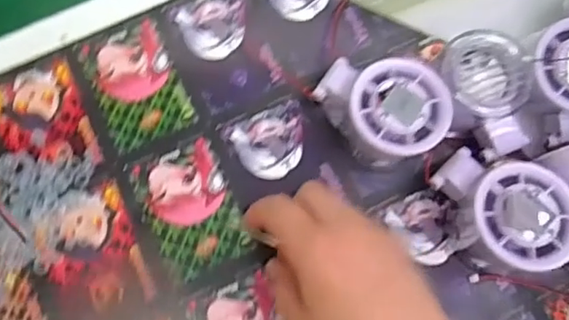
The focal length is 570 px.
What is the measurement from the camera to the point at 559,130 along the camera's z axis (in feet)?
1.238

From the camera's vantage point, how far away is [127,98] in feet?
1.235

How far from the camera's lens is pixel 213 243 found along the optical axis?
36.1 cm

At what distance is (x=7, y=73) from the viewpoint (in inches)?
14.49

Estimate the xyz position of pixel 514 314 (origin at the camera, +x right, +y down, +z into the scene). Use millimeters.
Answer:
(139, 92, 372)

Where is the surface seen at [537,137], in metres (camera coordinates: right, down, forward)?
(0.167, -0.017, 0.394)

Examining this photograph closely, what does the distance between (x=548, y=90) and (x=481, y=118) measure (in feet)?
0.137

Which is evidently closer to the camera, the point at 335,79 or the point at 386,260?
the point at 386,260

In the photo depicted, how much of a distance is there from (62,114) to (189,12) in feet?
0.365

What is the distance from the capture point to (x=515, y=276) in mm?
377

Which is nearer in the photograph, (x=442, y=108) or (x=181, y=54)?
(x=442, y=108)

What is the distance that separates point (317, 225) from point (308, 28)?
5.96 inches

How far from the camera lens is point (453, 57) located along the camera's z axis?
356 mm

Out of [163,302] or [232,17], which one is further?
[232,17]

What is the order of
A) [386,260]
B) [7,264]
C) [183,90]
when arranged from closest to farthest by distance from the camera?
[386,260] < [7,264] < [183,90]

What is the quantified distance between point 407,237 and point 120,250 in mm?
182

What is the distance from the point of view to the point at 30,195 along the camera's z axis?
35.1 centimetres

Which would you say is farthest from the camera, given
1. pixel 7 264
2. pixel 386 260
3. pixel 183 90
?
pixel 183 90

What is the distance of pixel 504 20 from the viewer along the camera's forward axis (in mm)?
405

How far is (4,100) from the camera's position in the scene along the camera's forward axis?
36.6 centimetres

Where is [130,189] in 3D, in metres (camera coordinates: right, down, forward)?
(-0.101, 0.018, 0.364)

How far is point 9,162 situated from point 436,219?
27.8cm

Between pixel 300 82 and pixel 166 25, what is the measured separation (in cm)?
10.1
